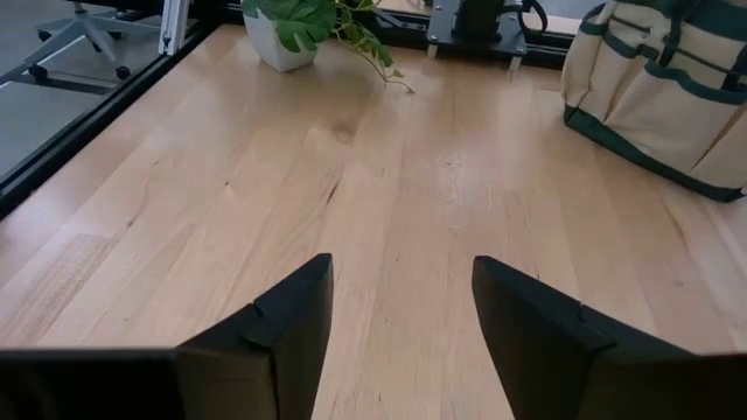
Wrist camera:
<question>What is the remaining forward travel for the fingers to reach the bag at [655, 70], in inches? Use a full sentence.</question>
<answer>Ignoring sideways offset, the bag at [655, 70] is ahead of the fingertips along the approach axis by 9.2 inches.</answer>
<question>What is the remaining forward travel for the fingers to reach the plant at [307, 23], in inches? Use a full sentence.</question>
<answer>Ignoring sideways offset, the plant at [307, 23] is ahead of the fingertips along the approach axis by 11.3 inches.</answer>
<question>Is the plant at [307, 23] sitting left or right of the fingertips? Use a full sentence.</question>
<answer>The lateral correction needed for the plant at [307, 23] is to the left.</answer>
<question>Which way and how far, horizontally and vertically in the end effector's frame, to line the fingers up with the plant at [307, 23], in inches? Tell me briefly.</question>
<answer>Go 2.8 inches to the left and 3.6 inches up.</answer>
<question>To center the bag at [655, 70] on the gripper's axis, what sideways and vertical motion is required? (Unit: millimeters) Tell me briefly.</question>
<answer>Go 223 millimeters to the right and 53 millimeters up.</answer>
